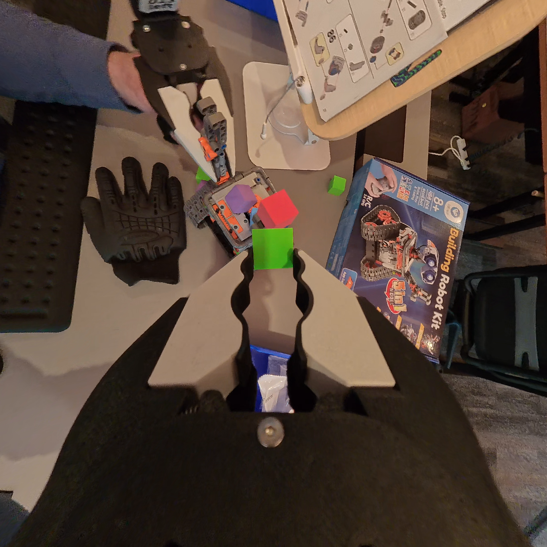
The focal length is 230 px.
distant one of the surface at [447, 182], the surface at [14, 271]: surface at [447, 182]
line length the surface at [447, 182] to the surface at [137, 334] (inches): 93.9
the surface at [20, 264] depth estimate (inches): 13.1
distance camera to the surface at [6, 461] (inches): 12.7
the surface at [176, 293] distance from viewpoint (inches): 15.4
the surface at [10, 435] range from camera (inches): 12.9
the surface at [137, 334] range from camera (inches): 14.7
